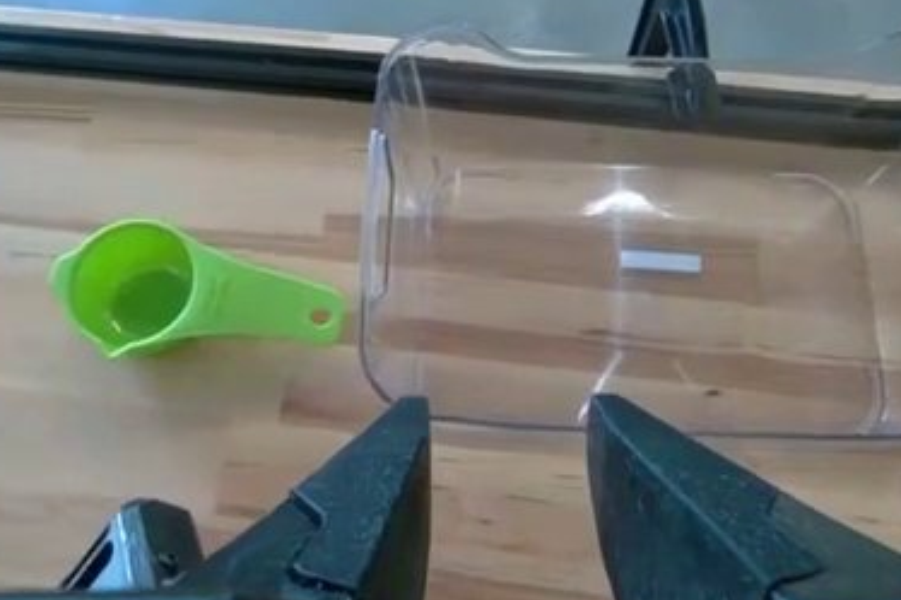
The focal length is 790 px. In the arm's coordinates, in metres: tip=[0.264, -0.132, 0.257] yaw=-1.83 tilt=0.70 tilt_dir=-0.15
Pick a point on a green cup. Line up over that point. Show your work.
Green cup: pixel (152, 290)
Going straight down, the gripper lands at: (520, 525)
Error right in the picture ~ -0.187 m
Error up in the picture ~ 0.115 m
Picture right, in the arm's axes = (cos(yaw), sin(yaw)) = (cos(-1.83), sin(-1.83)) = (-0.256, -0.967)
Picture up, in the arm's axes = (-sin(yaw), cos(yaw)) = (0.967, -0.256)
Move = error right * picture right + error up * picture up = -0.187 * (-0.256, -0.967) + 0.115 * (0.967, -0.256) = (0.159, 0.151) m
New position = tip + move = (0.264, -0.132) + (0.159, 0.151) = (0.423, 0.019) m
Distance to move = sqrt(0.159**2 + 0.151**2) = 0.219 m
Lined up before moving (within 0.02 m)? 0.219 >= 0.02, so no
